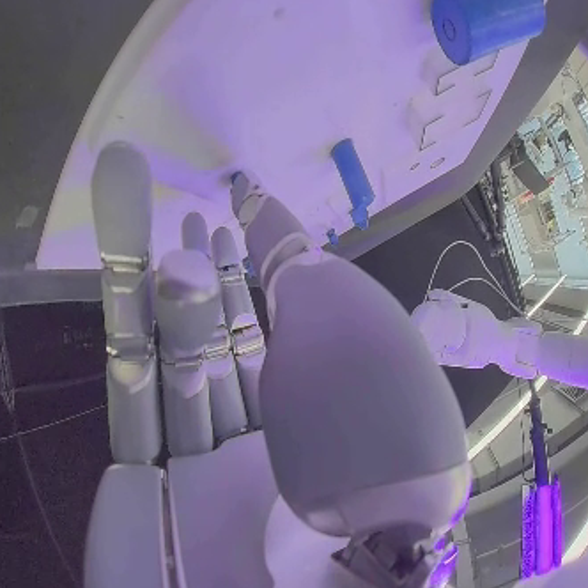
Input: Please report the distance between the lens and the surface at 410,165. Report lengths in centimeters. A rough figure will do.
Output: About 25 cm from the camera.
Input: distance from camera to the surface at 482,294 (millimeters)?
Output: Around 681 mm.
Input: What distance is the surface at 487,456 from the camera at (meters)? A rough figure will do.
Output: I'd say 2.61 m.
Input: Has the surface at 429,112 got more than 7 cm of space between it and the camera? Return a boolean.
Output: True
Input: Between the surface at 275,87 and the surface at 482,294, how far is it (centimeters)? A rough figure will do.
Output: That's roughly 89 cm.
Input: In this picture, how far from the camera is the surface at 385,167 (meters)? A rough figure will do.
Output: Roughly 0.23 m from the viewpoint.
